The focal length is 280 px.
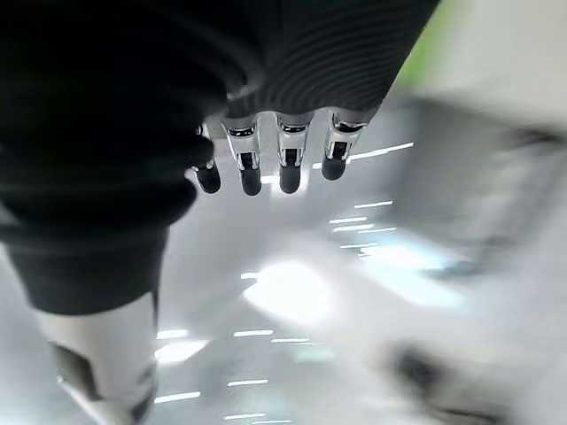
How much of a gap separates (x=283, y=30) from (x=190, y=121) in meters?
0.029

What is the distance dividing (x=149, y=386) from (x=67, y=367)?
2.5cm

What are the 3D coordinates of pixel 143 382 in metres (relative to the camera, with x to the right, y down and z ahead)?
(-0.035, 0.044, 0.079)

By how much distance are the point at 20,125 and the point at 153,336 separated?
58 millimetres

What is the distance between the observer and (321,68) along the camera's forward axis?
75 millimetres

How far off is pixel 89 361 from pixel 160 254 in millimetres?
30

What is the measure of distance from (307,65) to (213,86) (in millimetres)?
27

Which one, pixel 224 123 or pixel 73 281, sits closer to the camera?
pixel 73 281

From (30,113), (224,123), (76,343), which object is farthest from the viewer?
(224,123)

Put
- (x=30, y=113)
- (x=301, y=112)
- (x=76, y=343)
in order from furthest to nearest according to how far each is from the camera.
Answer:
(x=301, y=112)
(x=76, y=343)
(x=30, y=113)

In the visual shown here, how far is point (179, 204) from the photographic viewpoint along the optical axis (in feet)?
0.220

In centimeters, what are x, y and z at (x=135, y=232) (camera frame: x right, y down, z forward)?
(-2.9, 0.2, 6.1)

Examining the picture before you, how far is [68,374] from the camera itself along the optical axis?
0.071 meters

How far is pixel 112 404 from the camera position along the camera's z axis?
2.97 inches

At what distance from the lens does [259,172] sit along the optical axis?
170mm

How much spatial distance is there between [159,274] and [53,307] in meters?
0.023

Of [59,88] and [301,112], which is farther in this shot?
[301,112]

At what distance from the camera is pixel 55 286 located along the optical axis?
6.1 centimetres

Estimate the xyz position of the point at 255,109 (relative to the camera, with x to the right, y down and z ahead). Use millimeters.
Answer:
(-4, -38, 92)

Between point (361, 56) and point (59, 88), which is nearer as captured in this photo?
point (59, 88)

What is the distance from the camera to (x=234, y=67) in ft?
0.206

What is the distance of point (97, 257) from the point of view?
6.1cm

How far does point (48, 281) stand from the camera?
60 millimetres
